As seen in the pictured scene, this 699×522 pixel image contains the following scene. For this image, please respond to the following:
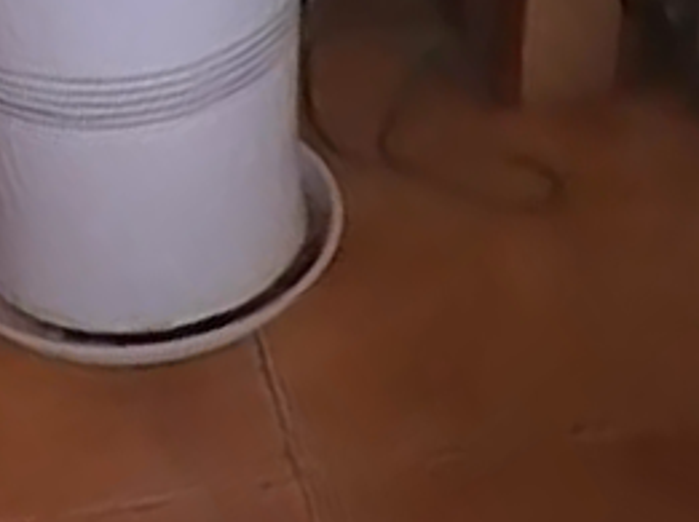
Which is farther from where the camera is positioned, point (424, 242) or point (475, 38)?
point (475, 38)

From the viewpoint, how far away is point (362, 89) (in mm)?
1806

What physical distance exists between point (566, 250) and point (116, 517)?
0.558m

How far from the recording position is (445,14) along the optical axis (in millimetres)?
1881

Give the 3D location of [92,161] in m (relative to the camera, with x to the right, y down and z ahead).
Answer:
(-0.213, -0.082, 1.389)

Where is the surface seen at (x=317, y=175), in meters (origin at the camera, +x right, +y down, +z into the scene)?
(-0.031, -0.082, 1.610)

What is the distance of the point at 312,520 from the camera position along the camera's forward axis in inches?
52.74

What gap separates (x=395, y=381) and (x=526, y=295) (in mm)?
177

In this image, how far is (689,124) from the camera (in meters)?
1.768

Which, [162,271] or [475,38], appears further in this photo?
[475,38]

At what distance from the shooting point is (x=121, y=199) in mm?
1423

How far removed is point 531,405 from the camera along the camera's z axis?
143.4cm

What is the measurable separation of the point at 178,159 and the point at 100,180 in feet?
0.223

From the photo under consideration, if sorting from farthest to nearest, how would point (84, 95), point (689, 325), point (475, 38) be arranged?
point (475, 38), point (689, 325), point (84, 95)

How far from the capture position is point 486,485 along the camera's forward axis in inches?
54.14

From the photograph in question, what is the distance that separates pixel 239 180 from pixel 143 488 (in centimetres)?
29.4

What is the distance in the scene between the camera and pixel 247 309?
1.489 metres

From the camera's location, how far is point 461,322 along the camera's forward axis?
4.973 ft

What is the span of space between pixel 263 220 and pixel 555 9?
404 mm

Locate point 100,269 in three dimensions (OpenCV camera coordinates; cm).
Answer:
(-21.8, 0.7, 147.0)

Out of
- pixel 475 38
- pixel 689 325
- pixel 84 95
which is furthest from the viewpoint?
pixel 475 38

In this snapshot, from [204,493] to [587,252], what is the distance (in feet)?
1.624
